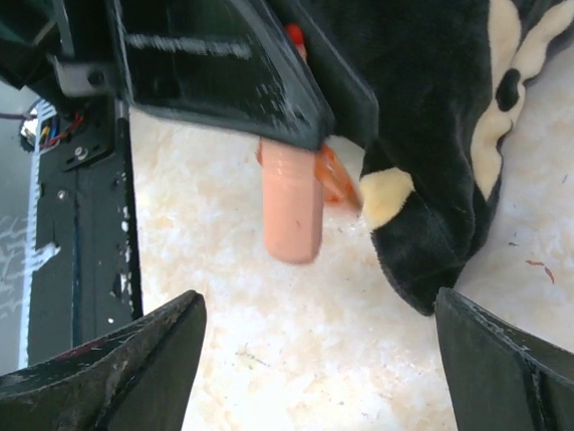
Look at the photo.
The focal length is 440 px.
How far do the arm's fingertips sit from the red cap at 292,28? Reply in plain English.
The straight-line distance between the gripper tips and the red cap at 292,28 is 0.086 meters.
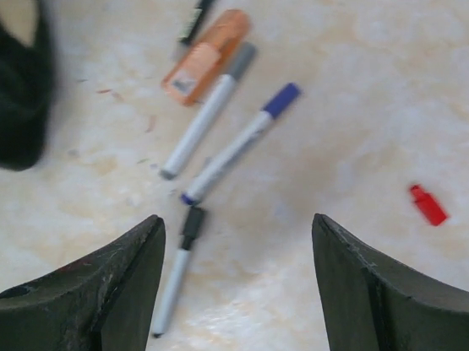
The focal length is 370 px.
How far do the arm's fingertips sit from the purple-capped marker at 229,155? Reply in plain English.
The straight-line distance between the gripper tips and the purple-capped marker at 229,155 is 0.137 meters.
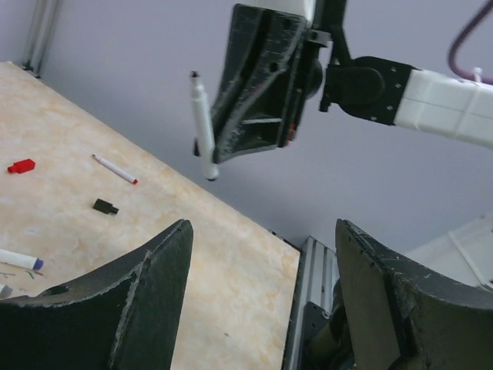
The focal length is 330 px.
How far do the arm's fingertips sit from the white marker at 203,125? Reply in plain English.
The straight-line distance between the gripper tips and the white marker at 203,125 is 0.081 meters.
